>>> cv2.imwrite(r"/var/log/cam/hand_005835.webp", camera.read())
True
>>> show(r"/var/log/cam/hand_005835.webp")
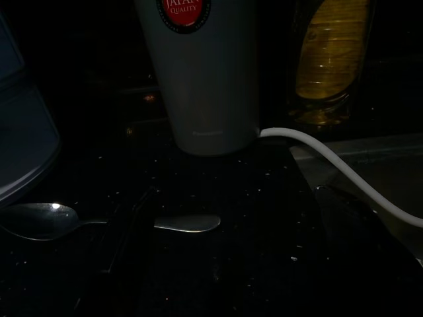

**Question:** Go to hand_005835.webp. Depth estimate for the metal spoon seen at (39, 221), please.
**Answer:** 238 mm

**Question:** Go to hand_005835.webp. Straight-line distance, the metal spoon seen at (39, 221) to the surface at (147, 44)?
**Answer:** 193 mm

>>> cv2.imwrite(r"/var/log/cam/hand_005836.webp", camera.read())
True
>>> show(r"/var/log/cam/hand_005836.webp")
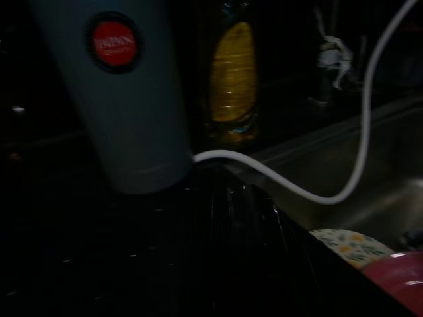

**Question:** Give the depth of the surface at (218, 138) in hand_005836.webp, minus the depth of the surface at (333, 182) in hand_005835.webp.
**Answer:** 85 mm

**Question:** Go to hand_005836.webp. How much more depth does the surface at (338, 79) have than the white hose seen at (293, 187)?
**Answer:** 63 mm

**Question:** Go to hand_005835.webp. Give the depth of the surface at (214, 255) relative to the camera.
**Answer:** 199 mm

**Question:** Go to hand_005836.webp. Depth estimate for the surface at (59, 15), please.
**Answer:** 203 mm

